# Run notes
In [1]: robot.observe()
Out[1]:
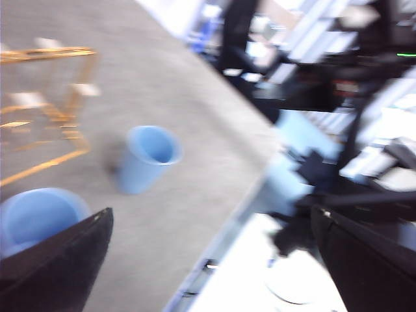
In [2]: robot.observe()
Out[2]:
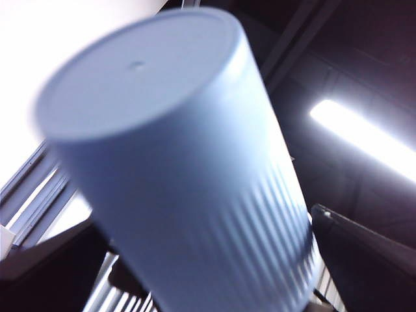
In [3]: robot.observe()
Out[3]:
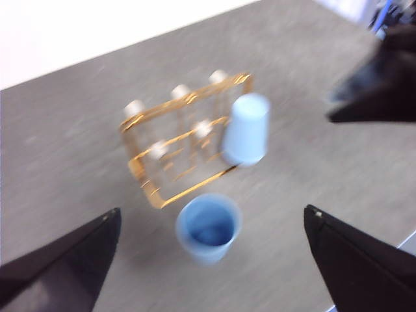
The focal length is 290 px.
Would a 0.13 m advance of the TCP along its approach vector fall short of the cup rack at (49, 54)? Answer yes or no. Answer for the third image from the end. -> yes
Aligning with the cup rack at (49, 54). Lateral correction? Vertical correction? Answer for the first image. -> I'd say 0.209 m left and 0.061 m up.
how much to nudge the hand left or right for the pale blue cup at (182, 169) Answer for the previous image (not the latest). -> It comes to 0.007 m left.
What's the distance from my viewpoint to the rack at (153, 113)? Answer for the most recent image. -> 0.482 m, roughly.
